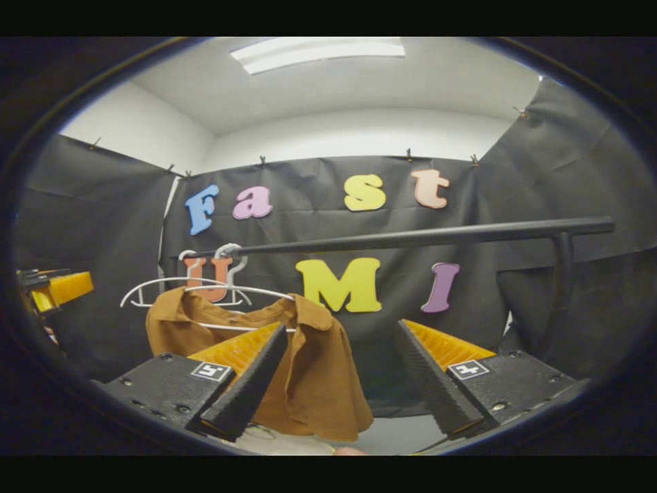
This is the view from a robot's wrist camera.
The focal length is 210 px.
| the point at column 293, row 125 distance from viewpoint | 1.404 metres |
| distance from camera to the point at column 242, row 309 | 0.897 metres |
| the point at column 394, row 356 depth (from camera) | 0.831 metres |
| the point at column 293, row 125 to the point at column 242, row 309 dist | 1.580 metres |
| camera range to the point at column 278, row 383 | 0.292 metres |
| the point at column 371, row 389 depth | 0.824 metres |
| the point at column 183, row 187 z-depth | 0.880 metres |
